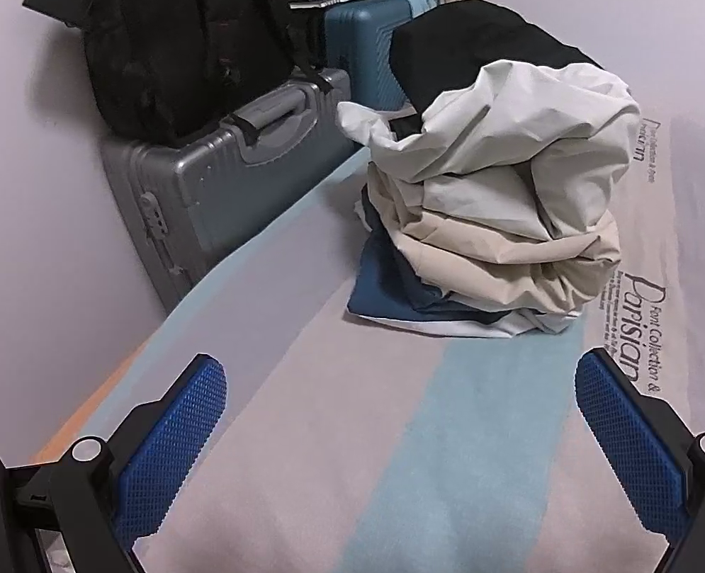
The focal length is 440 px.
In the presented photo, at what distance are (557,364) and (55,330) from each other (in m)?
0.899

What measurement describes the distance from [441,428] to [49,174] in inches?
29.40

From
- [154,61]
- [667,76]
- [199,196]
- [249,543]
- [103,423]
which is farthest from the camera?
[667,76]

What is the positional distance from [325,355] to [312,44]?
653 millimetres

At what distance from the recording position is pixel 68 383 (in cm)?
80.0

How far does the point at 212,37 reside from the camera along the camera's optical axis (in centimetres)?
57.5

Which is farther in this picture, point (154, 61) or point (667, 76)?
point (667, 76)

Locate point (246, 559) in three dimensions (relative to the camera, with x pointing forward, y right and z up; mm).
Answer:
(339, -103, -255)

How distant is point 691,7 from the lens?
0.717 meters

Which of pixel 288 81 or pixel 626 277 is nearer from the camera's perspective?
pixel 626 277

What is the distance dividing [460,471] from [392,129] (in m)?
0.432

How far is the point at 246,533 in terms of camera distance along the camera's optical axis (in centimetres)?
35.8

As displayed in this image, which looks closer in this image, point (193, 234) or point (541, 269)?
point (541, 269)

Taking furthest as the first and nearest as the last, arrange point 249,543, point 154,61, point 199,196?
point 199,196 → point 154,61 → point 249,543

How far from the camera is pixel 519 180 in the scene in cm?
42.8

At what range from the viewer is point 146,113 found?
0.571m

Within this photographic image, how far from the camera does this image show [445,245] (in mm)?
468

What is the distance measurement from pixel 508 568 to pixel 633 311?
15.54 inches

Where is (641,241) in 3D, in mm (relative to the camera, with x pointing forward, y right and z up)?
(629, 498, 68)

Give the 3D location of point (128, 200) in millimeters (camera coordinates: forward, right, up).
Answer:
(726, -423, 148)

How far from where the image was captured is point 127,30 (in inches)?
19.00

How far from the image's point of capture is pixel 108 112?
1.997 ft

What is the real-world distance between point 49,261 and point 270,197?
45.8 centimetres
